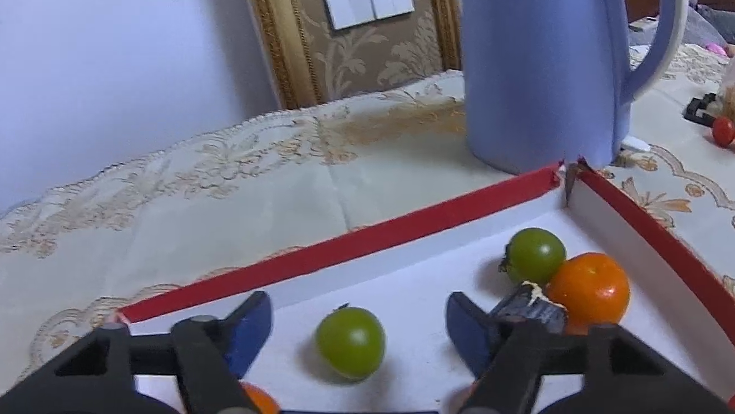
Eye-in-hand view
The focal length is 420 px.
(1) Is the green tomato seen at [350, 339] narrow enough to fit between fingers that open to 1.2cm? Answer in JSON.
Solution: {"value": false}
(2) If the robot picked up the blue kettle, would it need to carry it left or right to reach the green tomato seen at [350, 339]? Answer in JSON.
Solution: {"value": "left"}
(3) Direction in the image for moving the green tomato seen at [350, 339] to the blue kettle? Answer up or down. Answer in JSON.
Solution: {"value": "up"}
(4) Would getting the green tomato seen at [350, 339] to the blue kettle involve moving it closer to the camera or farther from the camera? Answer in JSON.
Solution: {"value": "farther"}
